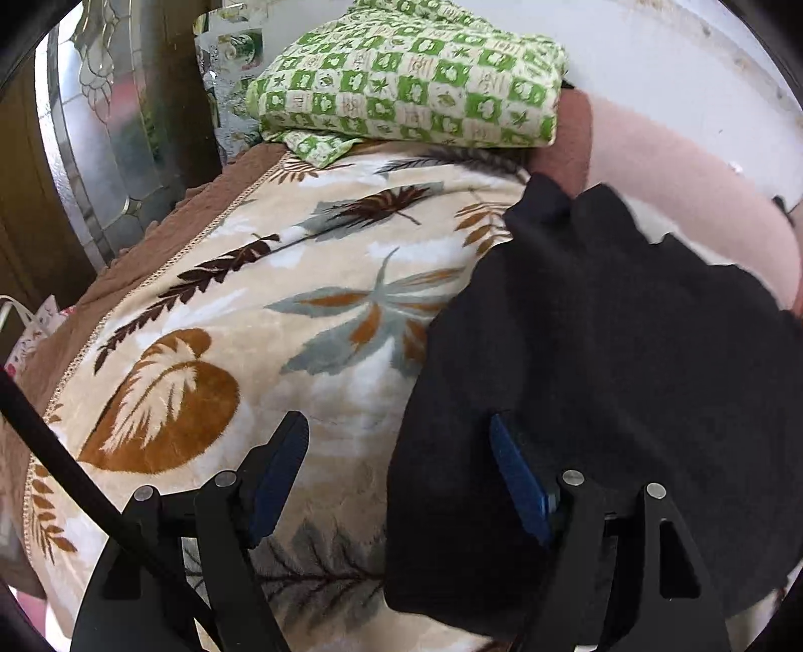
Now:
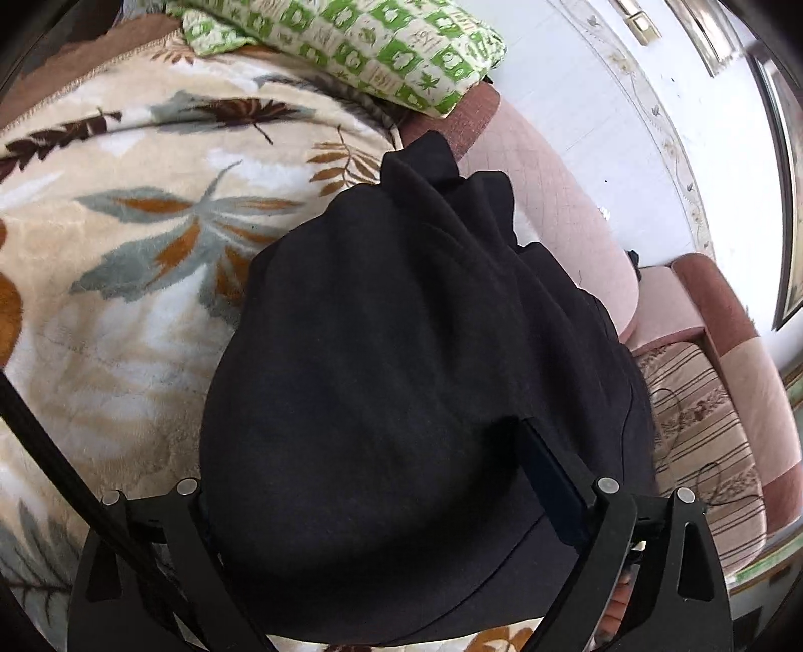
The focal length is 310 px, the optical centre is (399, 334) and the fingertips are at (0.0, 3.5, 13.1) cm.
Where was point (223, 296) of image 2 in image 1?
[411, 359]
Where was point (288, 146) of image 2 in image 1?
[434, 222]
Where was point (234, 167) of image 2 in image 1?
[393, 253]
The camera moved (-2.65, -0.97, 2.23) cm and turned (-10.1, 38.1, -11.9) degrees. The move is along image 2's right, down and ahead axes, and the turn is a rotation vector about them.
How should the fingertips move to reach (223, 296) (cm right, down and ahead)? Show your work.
Match in image 1: (411, 359)
Lens distortion: too large to triangulate
Depth by eye ≈ 14.2 cm
Right of the camera ≈ -9.2 cm
Down from the camera ≈ -2.0 cm
Offset = (right, down, depth) - fingertips = (-9.2, -2.0, 14.2) - (0.0, 3.5, 13.1) = (-9.2, -5.5, 1.1) cm
Between the fingers? no
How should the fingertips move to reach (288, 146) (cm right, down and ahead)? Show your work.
Match in image 1: (434, 222)
Lens distortion: too large to triangulate
Depth by eye ≈ 23.8 cm
Right of the camera ≈ -10.4 cm
Down from the camera ≈ -17.7 cm
Offset = (right, down, depth) - fingertips = (-10.4, -17.7, 23.8) - (0.0, 3.5, 13.1) = (-10.4, -21.2, 10.7) cm
Between the fingers? no
